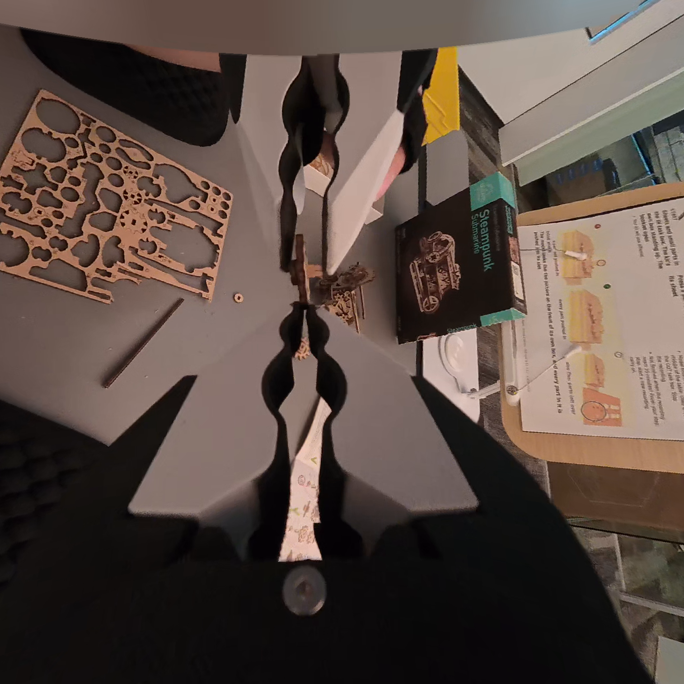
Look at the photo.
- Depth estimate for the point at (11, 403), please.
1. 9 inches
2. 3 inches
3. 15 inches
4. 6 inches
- 1
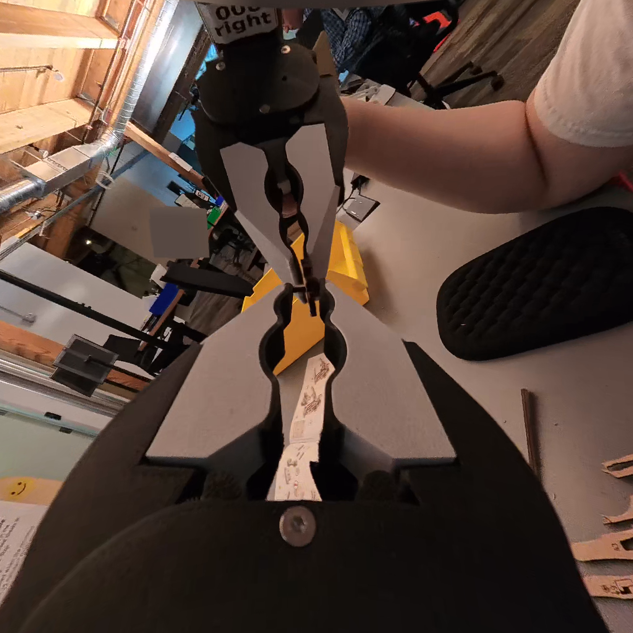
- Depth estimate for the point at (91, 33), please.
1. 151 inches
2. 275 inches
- 1
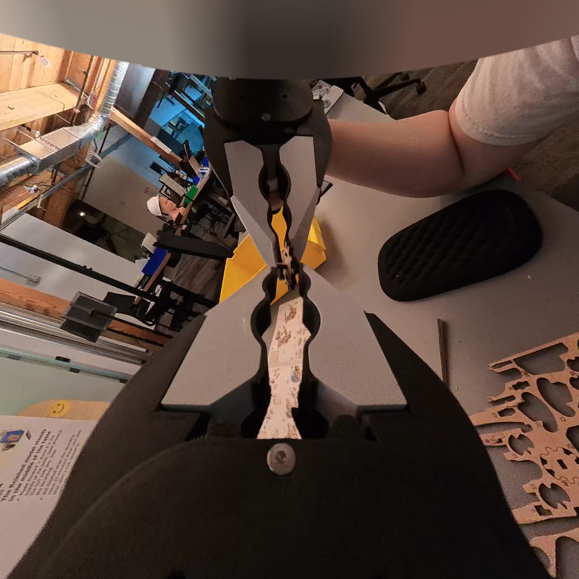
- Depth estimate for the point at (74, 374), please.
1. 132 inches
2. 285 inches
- 1
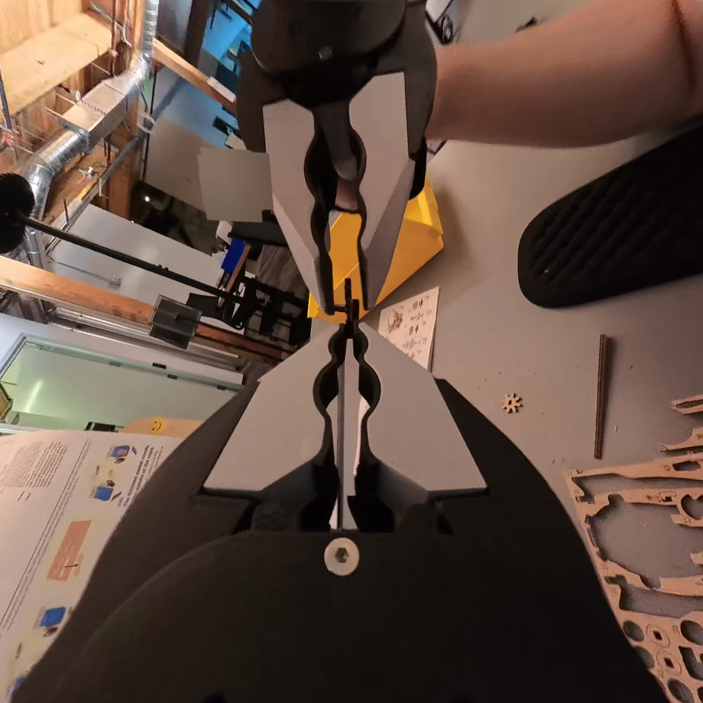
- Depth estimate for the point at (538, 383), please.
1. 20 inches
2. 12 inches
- 2
